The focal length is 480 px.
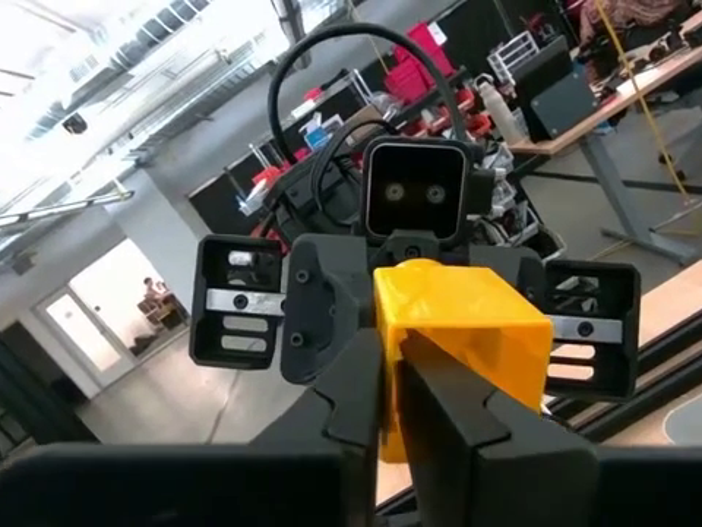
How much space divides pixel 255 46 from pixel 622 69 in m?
3.370

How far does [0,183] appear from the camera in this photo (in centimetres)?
390.3

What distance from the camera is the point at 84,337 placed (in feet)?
16.041

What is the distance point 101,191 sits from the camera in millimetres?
4778

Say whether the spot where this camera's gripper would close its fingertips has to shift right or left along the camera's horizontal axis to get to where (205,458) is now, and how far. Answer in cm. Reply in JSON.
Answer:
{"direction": "left", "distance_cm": 1.9}

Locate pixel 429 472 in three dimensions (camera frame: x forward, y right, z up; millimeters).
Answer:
(80, 13, -35)

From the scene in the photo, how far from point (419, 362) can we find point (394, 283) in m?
0.028

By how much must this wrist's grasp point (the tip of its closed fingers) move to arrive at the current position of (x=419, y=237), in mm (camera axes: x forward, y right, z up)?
(99, 21, 30)

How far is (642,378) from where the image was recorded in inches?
21.24

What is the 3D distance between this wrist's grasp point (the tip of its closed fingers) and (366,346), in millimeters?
16

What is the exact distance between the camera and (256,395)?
350.7 cm

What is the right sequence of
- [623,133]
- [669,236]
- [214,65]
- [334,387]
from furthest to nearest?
[214,65] > [623,133] > [669,236] > [334,387]

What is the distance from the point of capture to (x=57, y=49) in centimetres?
342.1

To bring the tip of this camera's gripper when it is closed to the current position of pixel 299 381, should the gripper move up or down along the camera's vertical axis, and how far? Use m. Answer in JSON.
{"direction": "down", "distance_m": 0.026}

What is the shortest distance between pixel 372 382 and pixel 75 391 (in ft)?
18.956

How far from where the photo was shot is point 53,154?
400.6cm

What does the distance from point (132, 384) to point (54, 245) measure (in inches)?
66.15

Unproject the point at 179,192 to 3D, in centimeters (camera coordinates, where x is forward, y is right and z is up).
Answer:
(485.7, -177.6, 73.2)

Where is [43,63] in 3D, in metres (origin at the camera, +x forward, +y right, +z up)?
(3.457, -2.293, 1.487)

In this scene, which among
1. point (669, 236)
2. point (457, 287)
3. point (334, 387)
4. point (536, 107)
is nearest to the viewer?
point (334, 387)

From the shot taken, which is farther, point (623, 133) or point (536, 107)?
point (623, 133)

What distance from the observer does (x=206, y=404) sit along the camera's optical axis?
391.2 cm

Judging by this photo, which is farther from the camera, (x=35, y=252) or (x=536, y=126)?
(x=35, y=252)

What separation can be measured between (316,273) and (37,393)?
1.436 ft

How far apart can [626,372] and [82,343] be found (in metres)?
5.596

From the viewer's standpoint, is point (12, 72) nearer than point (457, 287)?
No

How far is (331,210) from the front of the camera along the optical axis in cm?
26.6
